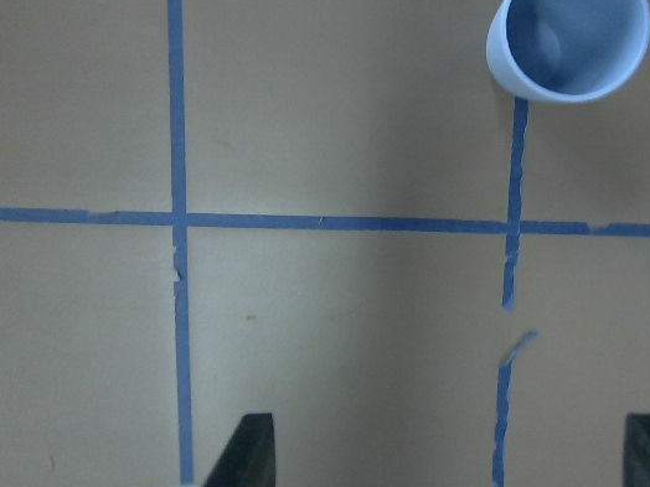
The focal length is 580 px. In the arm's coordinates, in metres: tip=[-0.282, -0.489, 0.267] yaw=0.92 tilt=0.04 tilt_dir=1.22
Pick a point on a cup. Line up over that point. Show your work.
Cup: pixel (568, 34)
Going straight down, the gripper lands at: (406, 261)
Gap right in the image ≈ 0.114 m
Gap up in the image ≈ 0.159 m
Image right, in the arm's axes = (cos(yaw), sin(yaw)) = (cos(0.92), sin(0.92)) = (0.606, 0.796)
Image up, in the arm's axes = (-sin(yaw), cos(yaw)) = (-0.796, 0.606)
Move = gap right · image right + gap up · image up = 0.114 · (0.606, 0.796) + 0.159 · (-0.796, 0.606) = (-0.057, 0.187) m
Target = tip + move = (-0.282, -0.489) + (-0.057, 0.187) = (-0.339, -0.302) m
Length of the move = √((-0.057)² + 0.187²) = 0.195 m
Lined up before moving (within 0.02 m)? 0.195 ≥ 0.02, so no
